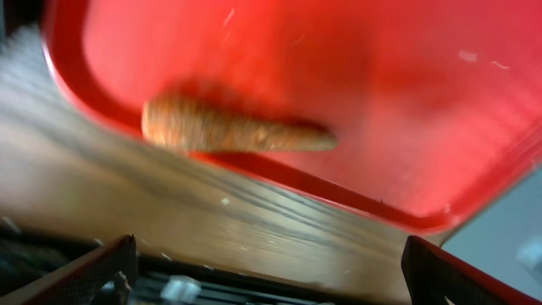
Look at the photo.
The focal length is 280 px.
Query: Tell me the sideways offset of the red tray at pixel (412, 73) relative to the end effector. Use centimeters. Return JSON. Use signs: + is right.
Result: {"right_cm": 10.9}
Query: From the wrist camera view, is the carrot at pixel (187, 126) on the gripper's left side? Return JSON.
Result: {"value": true}
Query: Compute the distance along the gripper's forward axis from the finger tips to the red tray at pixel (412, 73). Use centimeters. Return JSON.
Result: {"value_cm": 14.5}
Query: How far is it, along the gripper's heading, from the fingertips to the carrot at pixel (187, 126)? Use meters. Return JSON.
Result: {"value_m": 0.087}
